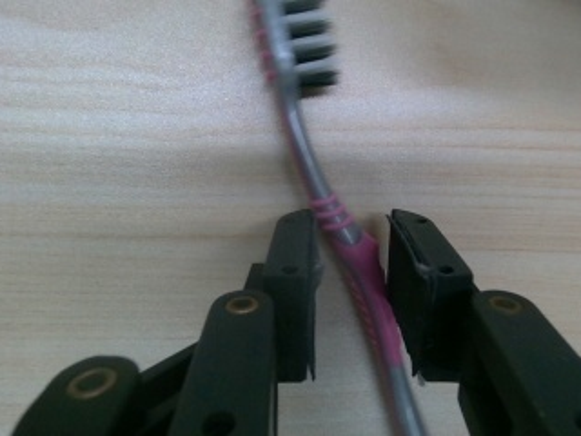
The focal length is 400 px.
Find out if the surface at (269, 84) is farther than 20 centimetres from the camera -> nope
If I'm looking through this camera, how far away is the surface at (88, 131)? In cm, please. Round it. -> Looks like 10 centimetres.
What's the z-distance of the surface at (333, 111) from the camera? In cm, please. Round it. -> About 11 centimetres from the camera.
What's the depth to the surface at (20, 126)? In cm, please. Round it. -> The surface at (20, 126) sits about 10 centimetres away.
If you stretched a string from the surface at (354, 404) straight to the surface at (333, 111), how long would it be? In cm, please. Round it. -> Somewhere around 9 centimetres.
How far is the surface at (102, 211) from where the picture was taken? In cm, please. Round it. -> About 10 centimetres.
